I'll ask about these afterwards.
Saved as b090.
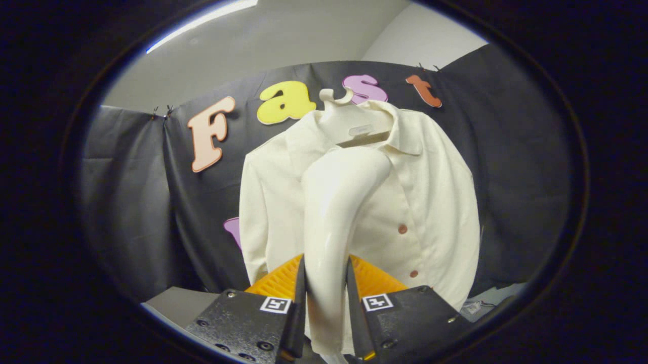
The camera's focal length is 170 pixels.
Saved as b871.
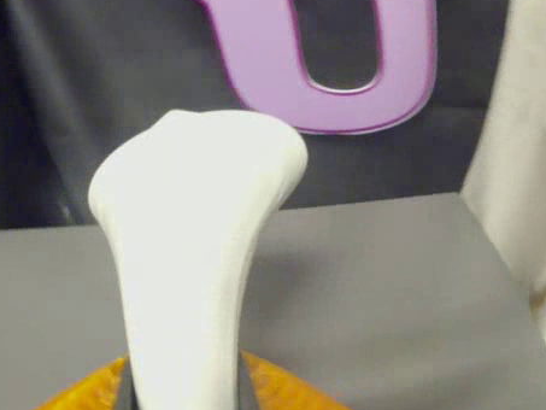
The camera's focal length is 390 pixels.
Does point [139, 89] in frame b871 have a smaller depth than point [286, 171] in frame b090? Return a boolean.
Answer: False
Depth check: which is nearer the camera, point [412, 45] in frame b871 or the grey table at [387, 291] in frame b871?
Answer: The grey table at [387, 291] in frame b871.
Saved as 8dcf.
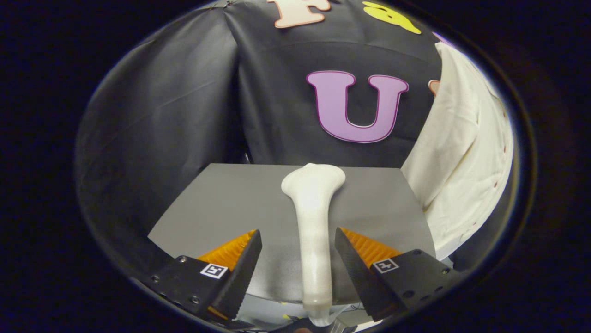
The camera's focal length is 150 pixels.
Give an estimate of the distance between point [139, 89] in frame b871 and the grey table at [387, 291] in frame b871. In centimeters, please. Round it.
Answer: 45 centimeters.
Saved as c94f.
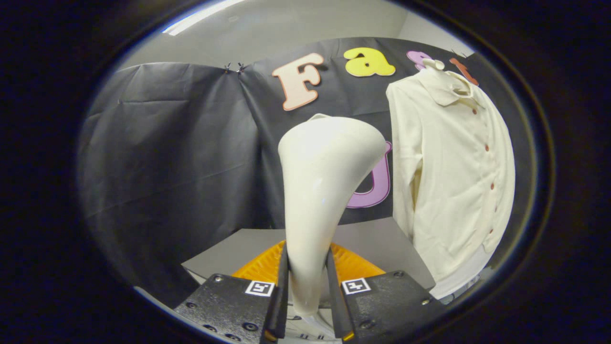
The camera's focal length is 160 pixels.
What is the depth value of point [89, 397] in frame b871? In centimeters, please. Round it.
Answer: 10 centimeters.
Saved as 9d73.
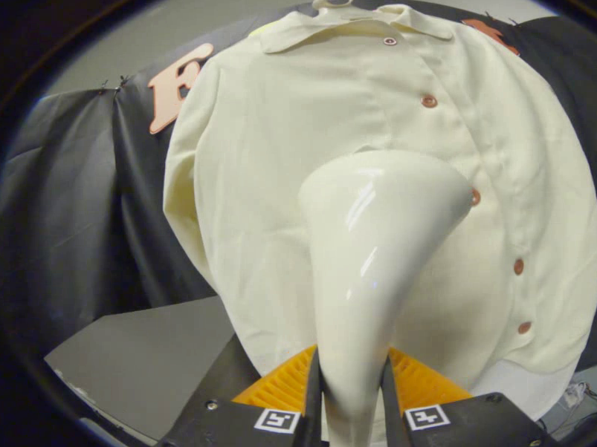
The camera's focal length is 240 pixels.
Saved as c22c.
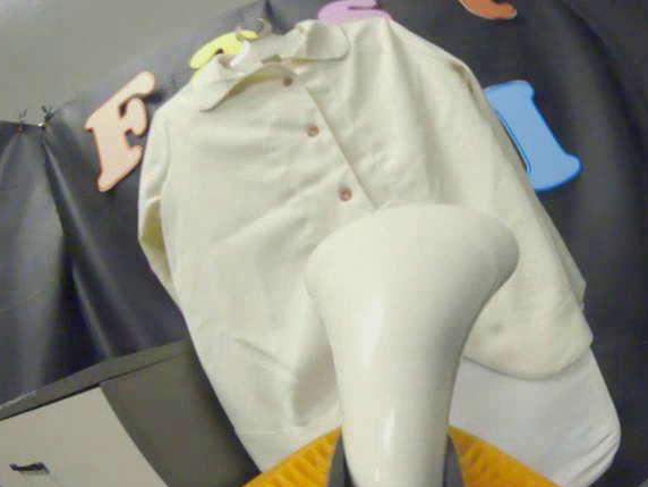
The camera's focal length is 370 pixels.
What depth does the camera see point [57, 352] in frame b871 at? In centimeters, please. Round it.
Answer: 22 centimeters.
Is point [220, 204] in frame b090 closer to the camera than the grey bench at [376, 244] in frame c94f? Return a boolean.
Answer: False
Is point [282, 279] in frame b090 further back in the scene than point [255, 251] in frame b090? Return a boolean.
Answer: False
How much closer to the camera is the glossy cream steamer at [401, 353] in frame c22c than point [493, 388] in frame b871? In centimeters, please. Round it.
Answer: 7 centimeters.
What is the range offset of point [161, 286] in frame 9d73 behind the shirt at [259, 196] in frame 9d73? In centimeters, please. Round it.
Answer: 43 centimeters.
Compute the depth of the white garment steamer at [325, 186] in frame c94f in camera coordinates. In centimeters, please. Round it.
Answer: 11 centimeters.
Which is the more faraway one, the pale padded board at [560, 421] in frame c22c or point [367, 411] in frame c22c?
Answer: The pale padded board at [560, 421] in frame c22c.
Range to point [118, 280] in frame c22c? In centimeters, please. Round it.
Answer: 85 centimeters.
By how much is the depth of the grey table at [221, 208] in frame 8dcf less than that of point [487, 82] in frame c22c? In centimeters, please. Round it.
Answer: 51 centimeters.
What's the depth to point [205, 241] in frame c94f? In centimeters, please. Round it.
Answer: 45 centimeters.
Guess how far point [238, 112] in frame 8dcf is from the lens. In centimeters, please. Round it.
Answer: 44 centimeters.
